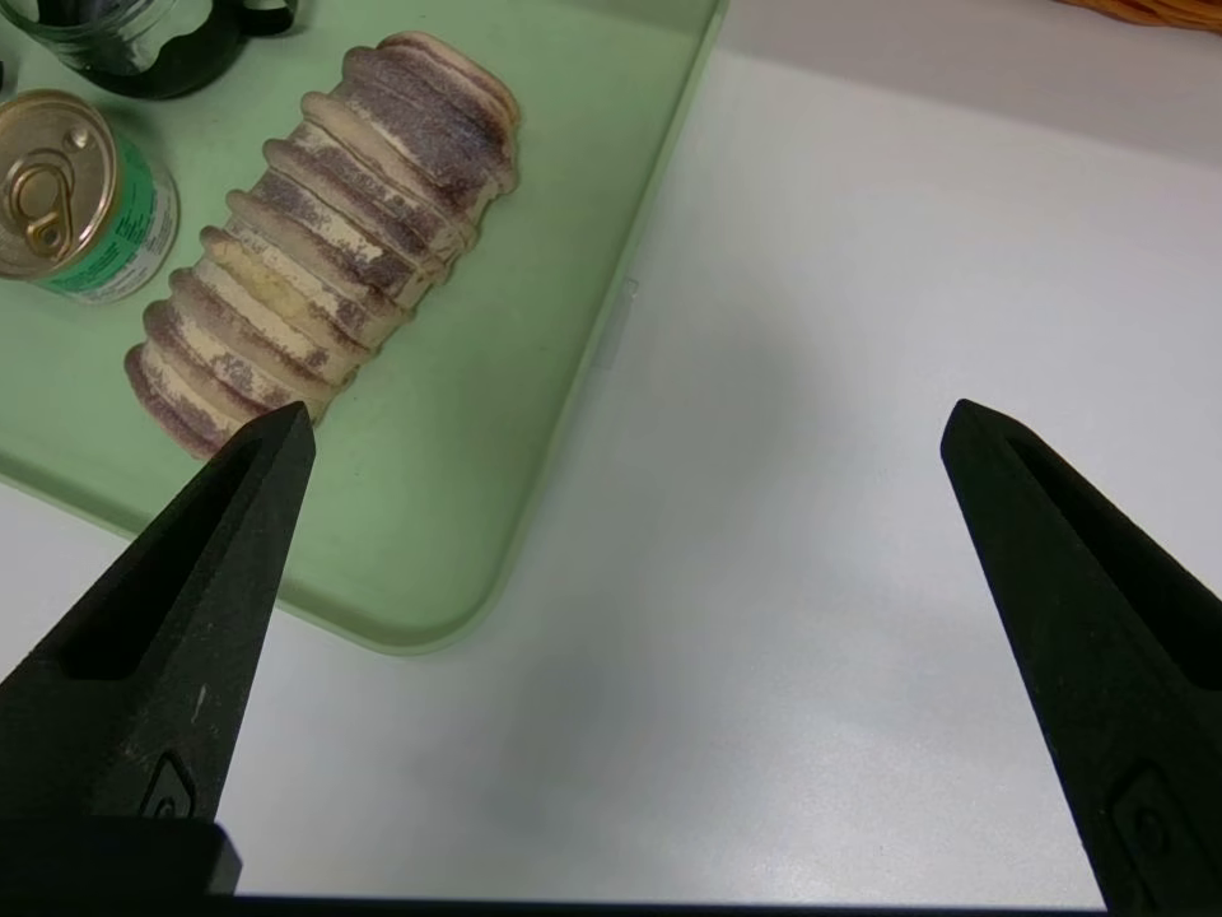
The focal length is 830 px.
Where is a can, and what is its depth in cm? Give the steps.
Position in the image: (64, 201)
Edges: (38, 283), (91, 108)
Span in the image = √((91 − 38)² + (283 − 108)²) = 183 px
Actual span ≈ 6.2 cm
Distance = focal length × actual span ÷ span in the image = 830 × 6.2 ÷ 183 = 28.1 cm
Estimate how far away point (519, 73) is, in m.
0.287
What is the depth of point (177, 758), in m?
0.077
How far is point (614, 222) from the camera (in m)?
0.274
